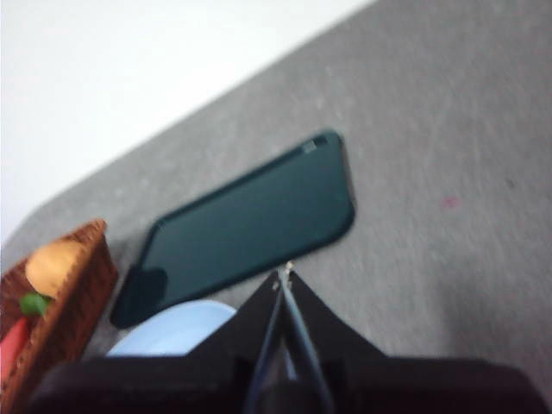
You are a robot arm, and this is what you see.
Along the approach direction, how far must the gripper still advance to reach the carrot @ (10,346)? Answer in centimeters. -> 20.2 cm
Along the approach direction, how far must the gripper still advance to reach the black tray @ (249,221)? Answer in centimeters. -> 23.2 cm
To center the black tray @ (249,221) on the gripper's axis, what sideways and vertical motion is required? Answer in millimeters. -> Left 32 mm, down 74 mm
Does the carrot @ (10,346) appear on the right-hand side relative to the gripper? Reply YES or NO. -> NO
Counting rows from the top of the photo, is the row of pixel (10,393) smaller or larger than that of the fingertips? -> Larger
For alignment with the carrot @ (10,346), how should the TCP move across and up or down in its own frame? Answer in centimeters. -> Left 26.8 cm, down 19.5 cm
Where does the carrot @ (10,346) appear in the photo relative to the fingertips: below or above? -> Below
